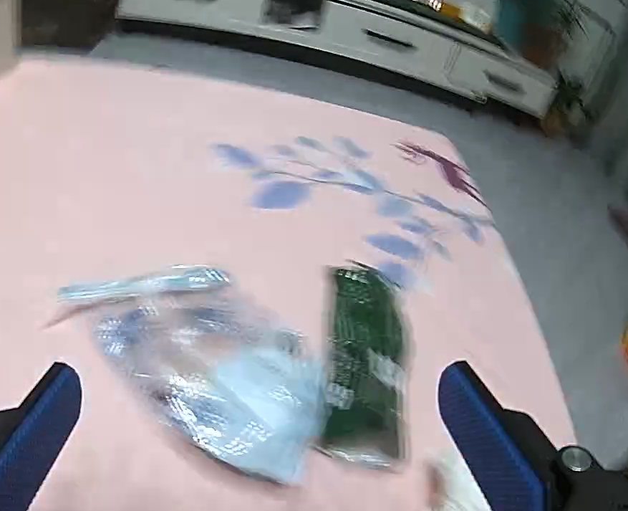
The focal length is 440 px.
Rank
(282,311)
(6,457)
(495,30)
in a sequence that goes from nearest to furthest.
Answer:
(6,457)
(282,311)
(495,30)

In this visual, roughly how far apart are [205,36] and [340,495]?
6.121 ft

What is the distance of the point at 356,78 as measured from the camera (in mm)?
1815

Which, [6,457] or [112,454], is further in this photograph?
[112,454]

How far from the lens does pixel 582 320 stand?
108.8cm

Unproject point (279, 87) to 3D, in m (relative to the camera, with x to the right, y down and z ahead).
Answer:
(-0.116, -0.613, 1.527)

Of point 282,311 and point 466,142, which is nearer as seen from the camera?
point 282,311

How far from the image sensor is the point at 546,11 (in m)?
1.817

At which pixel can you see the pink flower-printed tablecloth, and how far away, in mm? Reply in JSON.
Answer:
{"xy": [46, 213], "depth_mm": 264}

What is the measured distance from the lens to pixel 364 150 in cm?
45.1

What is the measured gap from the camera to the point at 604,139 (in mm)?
2154

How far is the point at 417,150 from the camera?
0.489m

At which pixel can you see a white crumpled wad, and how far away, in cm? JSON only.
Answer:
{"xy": [455, 499], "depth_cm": 20.8}

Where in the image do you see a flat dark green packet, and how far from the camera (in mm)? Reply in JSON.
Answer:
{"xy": [365, 363], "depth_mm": 226}

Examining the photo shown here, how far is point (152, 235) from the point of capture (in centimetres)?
28.2

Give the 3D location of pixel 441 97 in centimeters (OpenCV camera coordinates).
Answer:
(61.8, -73.7, 192.8)

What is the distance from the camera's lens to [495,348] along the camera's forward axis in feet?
0.991

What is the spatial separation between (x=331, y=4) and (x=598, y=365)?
62.53 inches

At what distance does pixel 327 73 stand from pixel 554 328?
1.343 metres

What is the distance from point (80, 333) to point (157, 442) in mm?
76

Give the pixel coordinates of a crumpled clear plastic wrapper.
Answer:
(204,378)
